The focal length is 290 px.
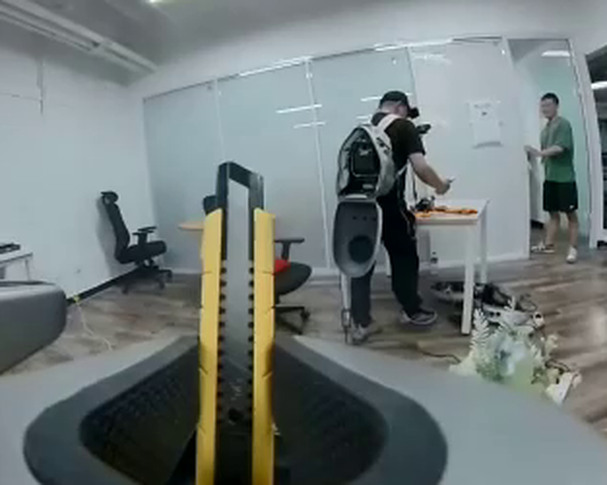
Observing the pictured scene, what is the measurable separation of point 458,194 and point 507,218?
60.8 centimetres

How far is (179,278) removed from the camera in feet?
10.941

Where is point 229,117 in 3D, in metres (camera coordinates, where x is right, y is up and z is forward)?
(-0.802, 1.416, 3.042)

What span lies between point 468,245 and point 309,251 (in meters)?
1.757

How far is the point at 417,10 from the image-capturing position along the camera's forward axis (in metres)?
2.569

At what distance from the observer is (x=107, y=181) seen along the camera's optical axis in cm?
285.5

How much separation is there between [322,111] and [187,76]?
5.705 feet

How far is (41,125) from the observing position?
1942 mm

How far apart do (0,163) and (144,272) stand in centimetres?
207.7

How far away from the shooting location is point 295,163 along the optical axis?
10.011 ft

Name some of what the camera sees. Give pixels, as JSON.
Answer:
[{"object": "utility knife", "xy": [237, 342]}]

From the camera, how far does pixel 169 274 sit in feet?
11.075

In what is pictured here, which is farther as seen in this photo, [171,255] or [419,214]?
[171,255]

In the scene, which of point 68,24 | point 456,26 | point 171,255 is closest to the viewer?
point 68,24

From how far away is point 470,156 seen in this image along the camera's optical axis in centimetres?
283.8

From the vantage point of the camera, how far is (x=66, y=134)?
224.2 centimetres

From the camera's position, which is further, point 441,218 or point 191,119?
point 191,119

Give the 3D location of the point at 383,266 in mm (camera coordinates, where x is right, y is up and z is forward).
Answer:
(839, -261, 3169)
